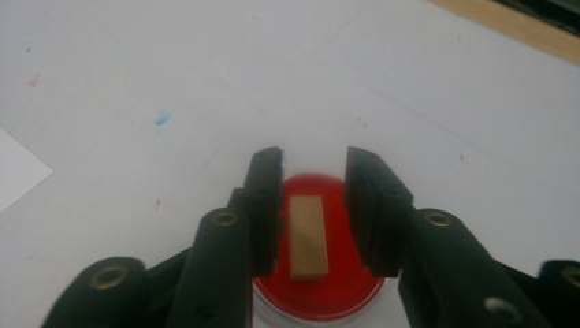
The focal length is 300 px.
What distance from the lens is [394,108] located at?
0.734 ft

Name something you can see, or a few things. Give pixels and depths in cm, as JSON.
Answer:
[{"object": "small wooden stamp block", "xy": [307, 235], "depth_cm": 12.9}]

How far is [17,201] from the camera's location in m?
0.162

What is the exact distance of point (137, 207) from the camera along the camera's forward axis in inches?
6.59

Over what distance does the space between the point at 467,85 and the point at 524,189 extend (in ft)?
0.309

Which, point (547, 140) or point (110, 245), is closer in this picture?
point (110, 245)

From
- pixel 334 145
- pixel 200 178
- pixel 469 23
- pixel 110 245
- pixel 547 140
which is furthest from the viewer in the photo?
pixel 469 23

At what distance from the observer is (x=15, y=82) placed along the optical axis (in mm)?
201

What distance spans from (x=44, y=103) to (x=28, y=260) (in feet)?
0.345

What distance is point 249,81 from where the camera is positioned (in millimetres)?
223

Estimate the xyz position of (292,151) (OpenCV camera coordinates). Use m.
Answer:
(0.002, -0.008, 0.196)

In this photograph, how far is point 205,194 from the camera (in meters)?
0.175

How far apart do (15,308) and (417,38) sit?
330 mm

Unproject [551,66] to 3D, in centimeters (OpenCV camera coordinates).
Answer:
(23.8, -8.8, 26.8)

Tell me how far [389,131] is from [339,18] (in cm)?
12.8

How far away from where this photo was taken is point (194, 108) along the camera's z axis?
8.08 inches

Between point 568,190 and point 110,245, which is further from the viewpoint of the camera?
point 568,190

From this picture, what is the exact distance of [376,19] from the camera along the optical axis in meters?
0.276
